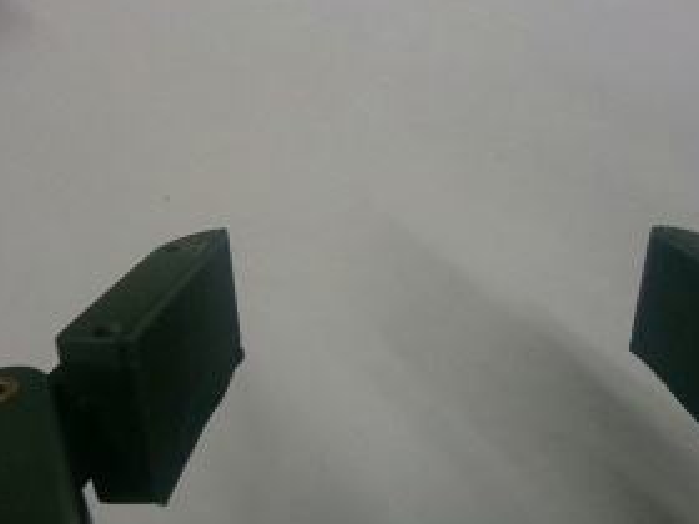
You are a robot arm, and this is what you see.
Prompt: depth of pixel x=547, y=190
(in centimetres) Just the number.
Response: 14.6

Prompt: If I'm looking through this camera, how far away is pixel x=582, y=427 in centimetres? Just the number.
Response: 11.5

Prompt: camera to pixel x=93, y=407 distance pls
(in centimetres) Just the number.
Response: 7.0

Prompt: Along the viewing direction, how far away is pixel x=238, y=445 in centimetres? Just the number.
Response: 14.0

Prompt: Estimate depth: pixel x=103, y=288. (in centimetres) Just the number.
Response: 18.0

